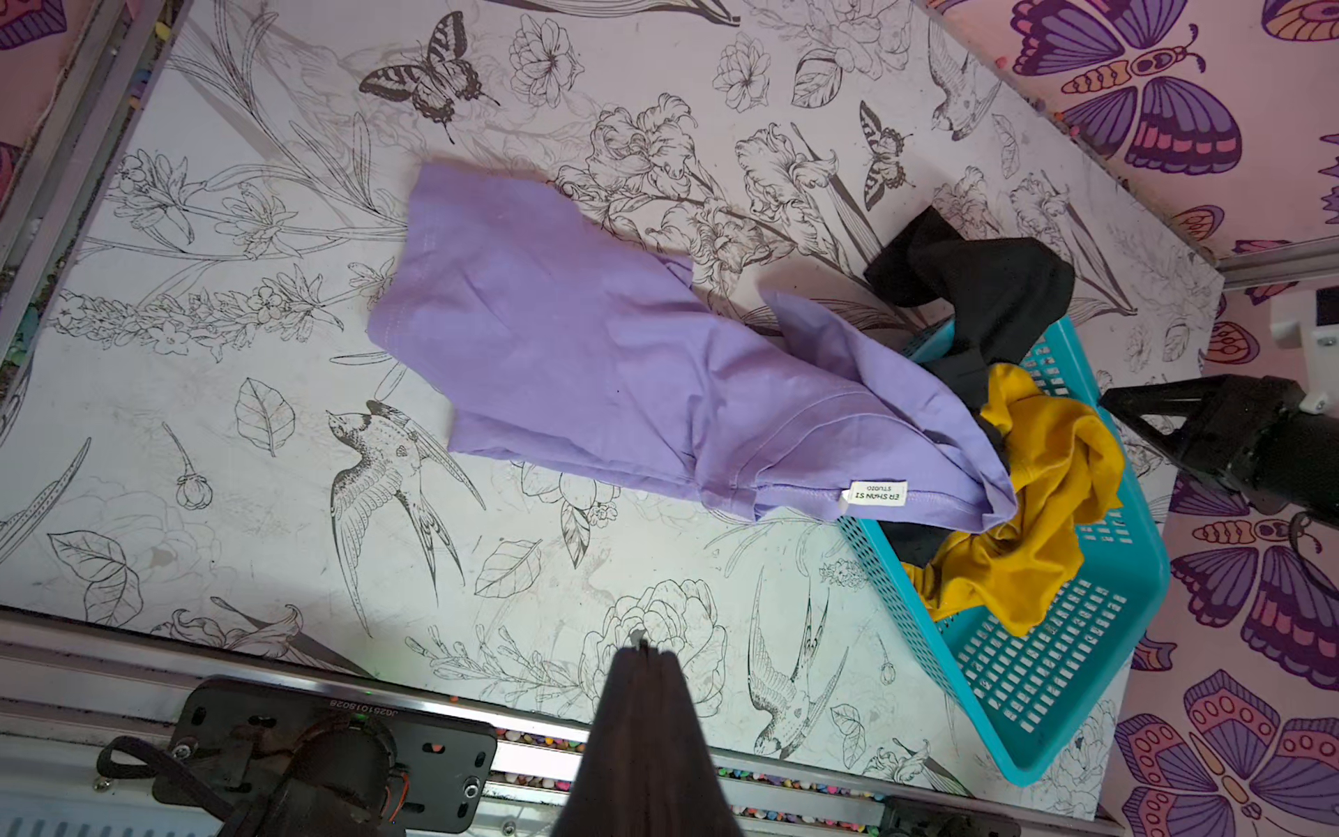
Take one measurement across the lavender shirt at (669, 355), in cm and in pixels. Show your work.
True span ≈ 42.3 cm
Edges: (387, 291), (978, 427)
Span in pixels = sqrt((978 - 387)^2 + (427 - 291)^2) = 606 px
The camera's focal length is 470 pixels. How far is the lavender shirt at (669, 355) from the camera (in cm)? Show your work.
Distance = focal length * true span / span in pixels = 470 * 42.3 / 606 = 32.8 cm
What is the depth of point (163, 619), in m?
0.30
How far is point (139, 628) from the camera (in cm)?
29.6
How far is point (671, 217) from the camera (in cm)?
40.1
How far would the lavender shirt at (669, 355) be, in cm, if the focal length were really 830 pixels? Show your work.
Distance = focal length * true span / span in pixels = 830 * 42.3 / 606 = 57.9 cm
